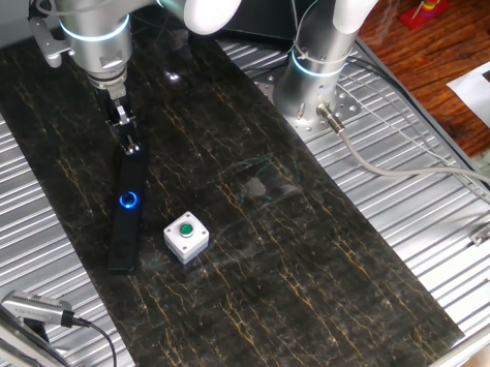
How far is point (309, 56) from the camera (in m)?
1.04
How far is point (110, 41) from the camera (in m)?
0.70
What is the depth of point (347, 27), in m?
0.96
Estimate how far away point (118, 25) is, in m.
0.68
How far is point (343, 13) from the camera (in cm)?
90.9
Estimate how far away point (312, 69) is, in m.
1.07
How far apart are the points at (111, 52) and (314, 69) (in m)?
0.53
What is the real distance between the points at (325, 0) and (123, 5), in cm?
44.0
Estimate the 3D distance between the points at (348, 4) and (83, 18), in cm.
51.1
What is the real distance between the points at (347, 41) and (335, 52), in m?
0.03
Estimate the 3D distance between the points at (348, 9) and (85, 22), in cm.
51.6
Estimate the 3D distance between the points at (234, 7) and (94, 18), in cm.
19.1
